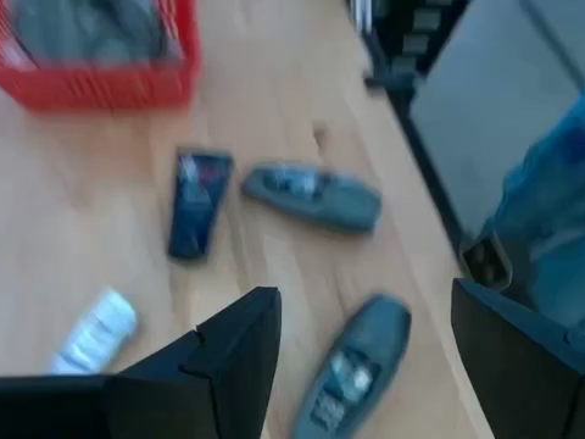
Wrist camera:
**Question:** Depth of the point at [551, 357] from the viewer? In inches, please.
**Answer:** 2.4 inches

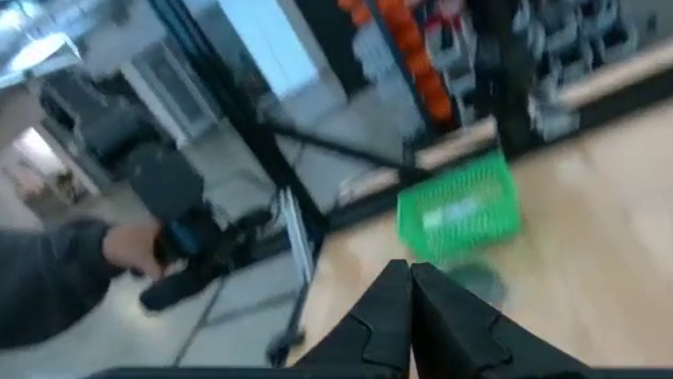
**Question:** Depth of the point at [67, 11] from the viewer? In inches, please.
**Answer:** 153.8 inches

